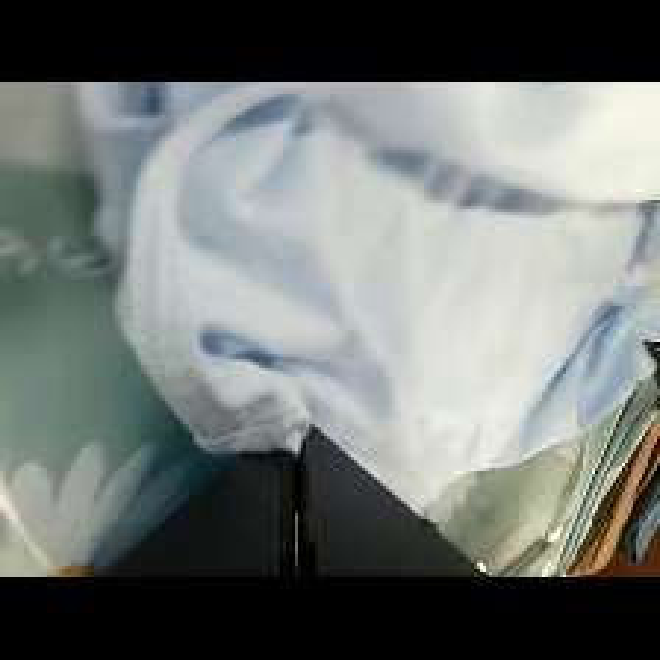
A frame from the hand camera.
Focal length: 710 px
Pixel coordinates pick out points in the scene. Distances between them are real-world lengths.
**How far is it from pixel (54, 204) over to pixel (27, 169)?**
~0.011 metres

**Please give distance of pixel (60, 175) from pixel (116, 387).**
~0.066 metres

**Say the depth of pixel (54, 204).**
~0.161 metres

**Which of the two, pixel (116, 387) or pixel (27, 169), is further from the camera?**
pixel (116, 387)

**Check if pixel (98, 192) is closer to camera than pixel (122, 502). (yes/no)**
yes

**What's the distance from my viewpoint to pixel (60, 175)?**
~0.159 metres

